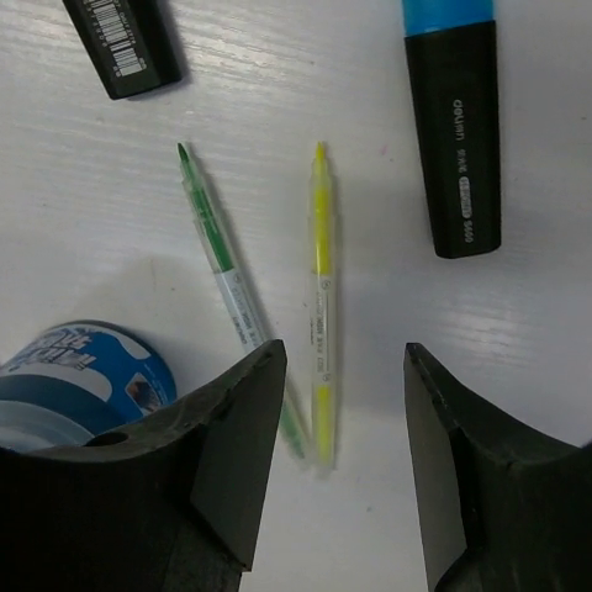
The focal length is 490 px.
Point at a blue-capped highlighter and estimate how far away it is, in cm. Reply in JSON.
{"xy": [450, 33], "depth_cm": 13.9}
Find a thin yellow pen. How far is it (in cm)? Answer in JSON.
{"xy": [321, 209], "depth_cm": 17.4}
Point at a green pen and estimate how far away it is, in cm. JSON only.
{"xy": [233, 286], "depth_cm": 18.4}
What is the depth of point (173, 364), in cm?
20.0
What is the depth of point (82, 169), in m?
0.167
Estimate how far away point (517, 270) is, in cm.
18.6
